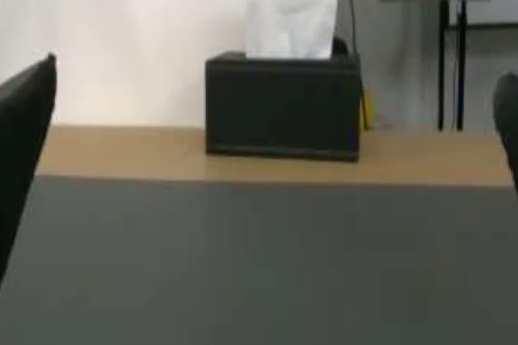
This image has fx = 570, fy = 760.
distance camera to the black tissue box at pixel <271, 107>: 0.731 metres
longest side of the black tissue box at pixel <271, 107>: 0.197 metres
